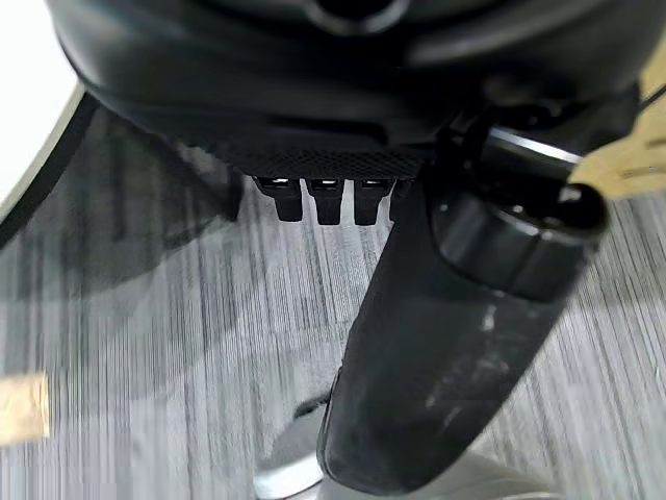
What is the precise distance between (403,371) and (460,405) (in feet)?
0.042

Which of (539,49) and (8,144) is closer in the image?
(539,49)

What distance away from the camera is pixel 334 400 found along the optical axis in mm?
88

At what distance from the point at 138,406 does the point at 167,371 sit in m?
0.074

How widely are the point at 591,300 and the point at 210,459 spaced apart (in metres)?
0.746

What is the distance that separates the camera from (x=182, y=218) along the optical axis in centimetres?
63.7

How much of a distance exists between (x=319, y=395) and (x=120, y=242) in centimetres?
49.4

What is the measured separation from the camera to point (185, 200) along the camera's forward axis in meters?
0.645

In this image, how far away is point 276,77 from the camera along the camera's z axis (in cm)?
4.6

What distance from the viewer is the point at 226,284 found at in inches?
23.99

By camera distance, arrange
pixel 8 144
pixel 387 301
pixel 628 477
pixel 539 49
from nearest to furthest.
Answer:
pixel 539 49 < pixel 387 301 < pixel 8 144 < pixel 628 477

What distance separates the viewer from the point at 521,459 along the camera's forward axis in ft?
1.778

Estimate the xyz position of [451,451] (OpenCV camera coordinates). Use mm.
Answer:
(22, 41, 70)

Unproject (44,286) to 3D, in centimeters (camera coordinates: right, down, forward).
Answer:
(-59.2, 4.2, 60.4)

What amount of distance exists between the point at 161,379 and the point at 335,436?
2.009 ft

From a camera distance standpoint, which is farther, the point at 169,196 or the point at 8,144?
the point at 169,196

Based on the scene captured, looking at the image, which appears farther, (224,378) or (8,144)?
(224,378)

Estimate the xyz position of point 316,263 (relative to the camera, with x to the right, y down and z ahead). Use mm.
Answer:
(-65, -3, 618)

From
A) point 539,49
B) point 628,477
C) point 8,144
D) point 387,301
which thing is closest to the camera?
point 539,49

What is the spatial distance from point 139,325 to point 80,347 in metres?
0.113

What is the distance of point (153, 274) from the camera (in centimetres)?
61.2

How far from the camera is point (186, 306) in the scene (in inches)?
23.61

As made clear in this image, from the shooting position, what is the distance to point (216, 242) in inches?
24.70
